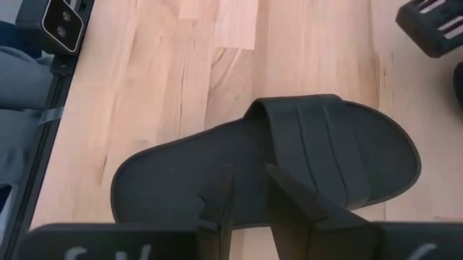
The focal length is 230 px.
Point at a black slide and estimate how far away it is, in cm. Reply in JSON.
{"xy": [328, 139], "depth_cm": 18.3}
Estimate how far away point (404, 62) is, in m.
0.27
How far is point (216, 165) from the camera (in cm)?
20.1
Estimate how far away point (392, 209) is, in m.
0.23
